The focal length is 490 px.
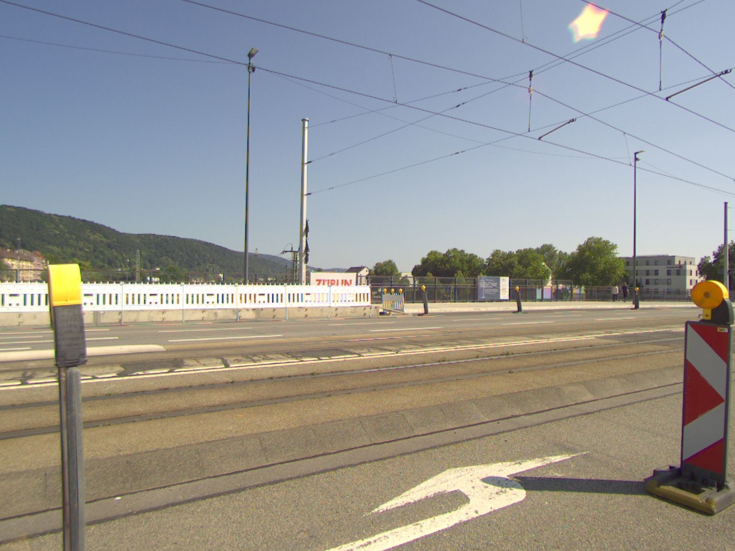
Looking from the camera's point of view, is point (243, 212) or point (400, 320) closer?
point (400, 320)

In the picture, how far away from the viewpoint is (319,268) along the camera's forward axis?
101 feet

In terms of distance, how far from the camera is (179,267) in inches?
1024

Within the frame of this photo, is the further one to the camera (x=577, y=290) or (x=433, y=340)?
(x=577, y=290)

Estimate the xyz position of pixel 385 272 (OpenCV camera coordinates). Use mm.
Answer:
(1188, -194, 34027)

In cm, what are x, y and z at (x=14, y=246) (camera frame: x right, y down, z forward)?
(-1343, -104, 1772)

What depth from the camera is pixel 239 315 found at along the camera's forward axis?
19.4 m

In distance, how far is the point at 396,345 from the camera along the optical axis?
30.7ft

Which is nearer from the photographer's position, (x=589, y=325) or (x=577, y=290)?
(x=589, y=325)

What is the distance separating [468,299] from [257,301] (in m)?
19.3

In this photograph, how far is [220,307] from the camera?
62.4 ft

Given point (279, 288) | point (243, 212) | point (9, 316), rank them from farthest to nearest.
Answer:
point (243, 212)
point (279, 288)
point (9, 316)

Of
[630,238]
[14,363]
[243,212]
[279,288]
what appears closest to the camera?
[14,363]

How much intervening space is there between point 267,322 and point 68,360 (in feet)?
31.4

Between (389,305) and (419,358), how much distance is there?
51.6 ft

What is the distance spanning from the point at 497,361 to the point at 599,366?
144cm

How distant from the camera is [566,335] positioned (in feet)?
37.4

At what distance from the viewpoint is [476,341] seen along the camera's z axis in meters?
10.00

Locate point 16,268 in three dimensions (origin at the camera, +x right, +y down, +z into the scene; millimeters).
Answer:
(-16488, -305, 21856)

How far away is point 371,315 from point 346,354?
13638 mm

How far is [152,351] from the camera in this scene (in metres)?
8.10

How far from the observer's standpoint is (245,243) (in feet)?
77.4

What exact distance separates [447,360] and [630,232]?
4101cm
